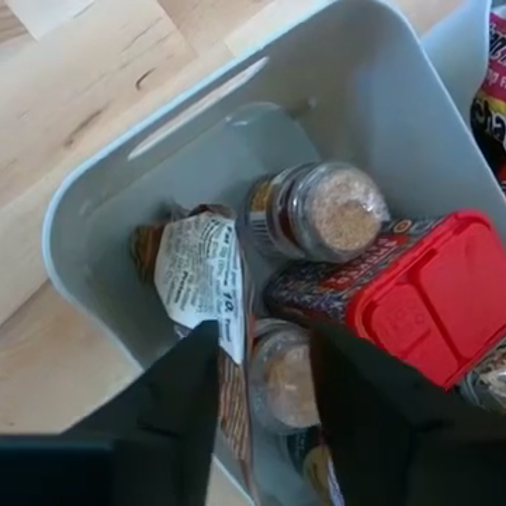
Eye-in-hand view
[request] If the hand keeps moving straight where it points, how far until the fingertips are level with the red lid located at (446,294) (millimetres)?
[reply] 39
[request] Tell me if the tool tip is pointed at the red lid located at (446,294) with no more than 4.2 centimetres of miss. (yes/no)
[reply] no
